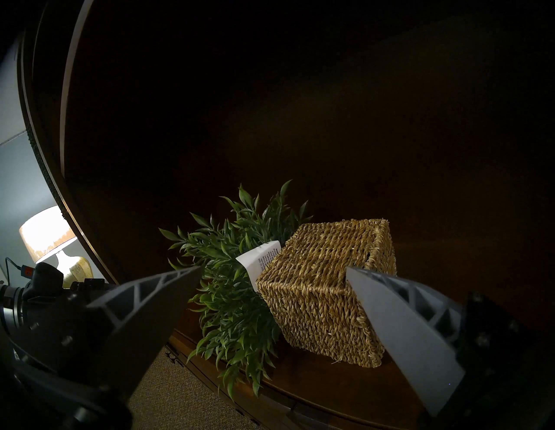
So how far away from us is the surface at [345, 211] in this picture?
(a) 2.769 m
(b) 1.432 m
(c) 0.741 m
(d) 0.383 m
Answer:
(d) 0.383 m
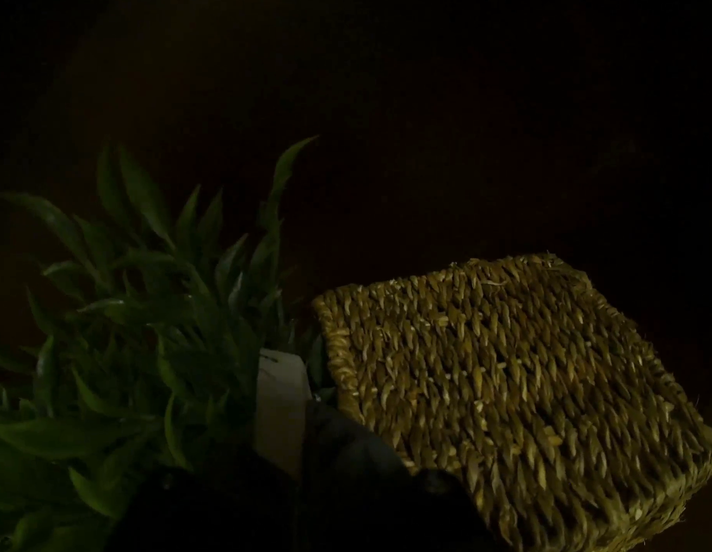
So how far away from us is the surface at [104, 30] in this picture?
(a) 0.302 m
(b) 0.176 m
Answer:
(b) 0.176 m
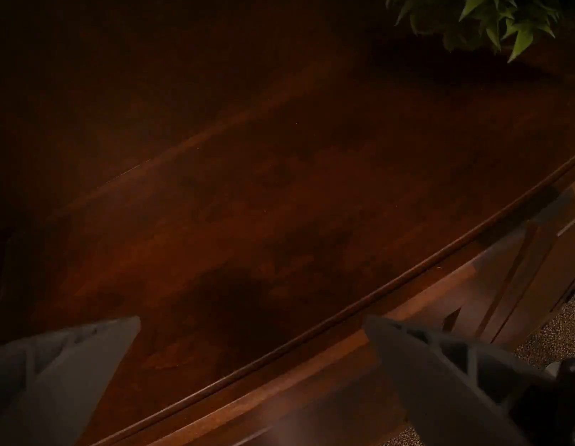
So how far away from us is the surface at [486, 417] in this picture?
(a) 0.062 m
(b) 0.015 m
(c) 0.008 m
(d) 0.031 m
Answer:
(a) 0.062 m
